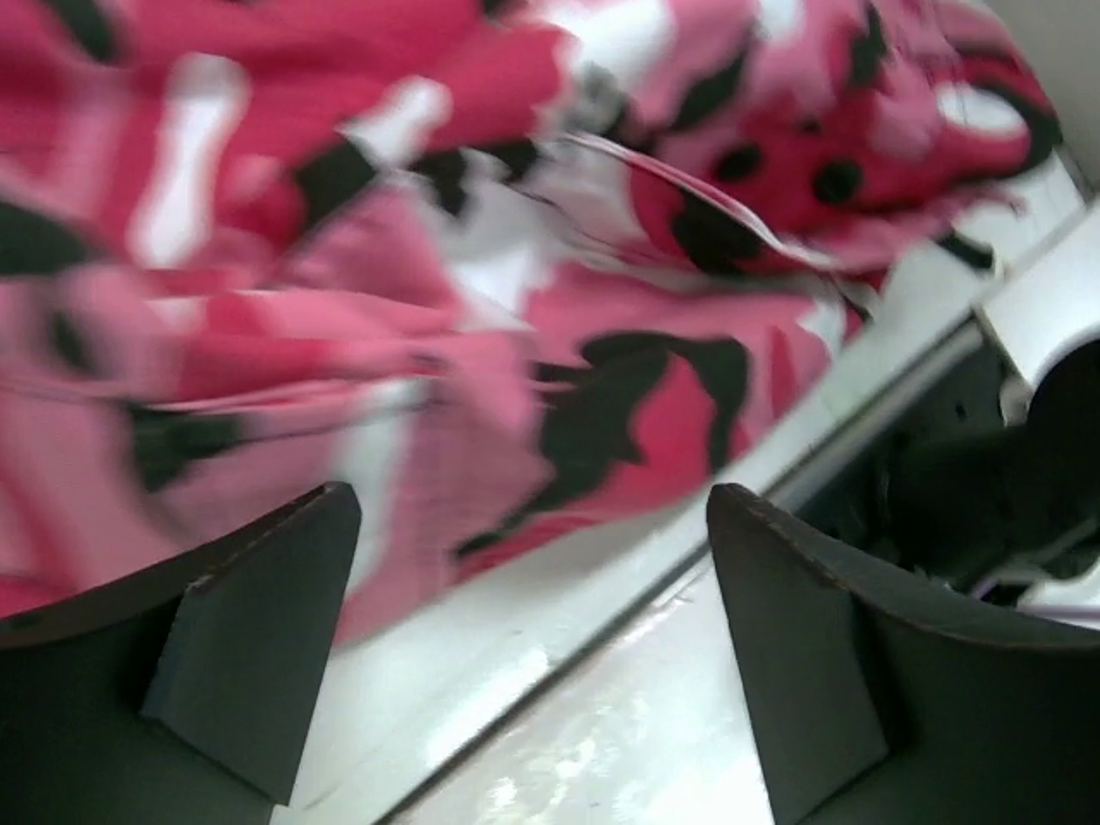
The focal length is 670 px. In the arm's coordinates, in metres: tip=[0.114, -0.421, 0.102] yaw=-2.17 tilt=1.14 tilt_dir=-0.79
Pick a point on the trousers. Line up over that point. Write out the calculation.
Trousers: at (346, 226)
Where the gripper would land: (485, 508)
Offset right in the image ≈ -0.040 m
Offset up in the image ≈ 0.079 m
Image right, in the arm's axes = (cos(yaw), sin(yaw)) = (cos(-2.17), sin(-2.17)) = (-0.564, -0.826)
Image up, in the arm's axes = (-sin(yaw), cos(yaw)) = (0.826, -0.564)
Move = offset right × image right + offset up × image up = -0.040 × (-0.564, -0.826) + 0.079 × (0.826, -0.564) = (0.088, -0.012) m
Goal = tip + move = (0.114, -0.421) + (0.088, -0.012) = (0.202, -0.433) m
Distance to move = √(0.088² + (-0.012)²) = 0.089 m
Lined up before the move (within 0.02 m)? 0.089 ≥ 0.02, so no
